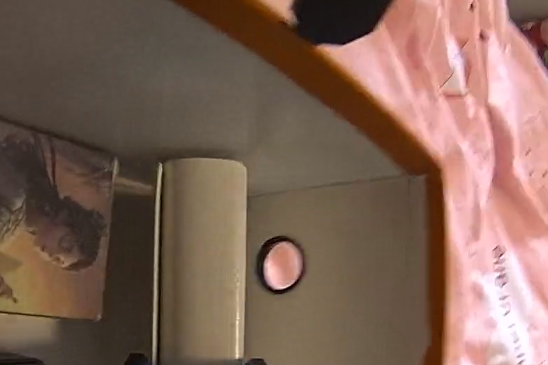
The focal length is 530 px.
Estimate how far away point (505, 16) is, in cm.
51.6
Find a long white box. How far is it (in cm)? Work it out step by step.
Pixel: (201, 300)
Edges: (158, 328), (244, 330)
Span in pixels = √((244 − 158)² + (330 − 328)²) = 86 px
True span ≈ 2.2 cm
Depth = focal length × true span / span in pixels = 530 × 2.2 / 86 = 13.6 cm
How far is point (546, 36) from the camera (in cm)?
154.1
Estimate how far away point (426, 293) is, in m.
0.192
